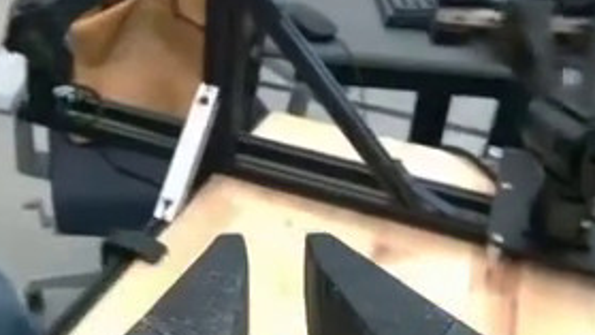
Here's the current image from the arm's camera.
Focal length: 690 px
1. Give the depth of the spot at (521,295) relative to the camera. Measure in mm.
661 mm
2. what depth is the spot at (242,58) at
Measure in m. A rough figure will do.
0.73 m
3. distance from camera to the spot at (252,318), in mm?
594 mm
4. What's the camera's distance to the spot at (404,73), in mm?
994 mm
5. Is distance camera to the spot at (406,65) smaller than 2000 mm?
Yes
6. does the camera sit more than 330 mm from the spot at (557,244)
Yes
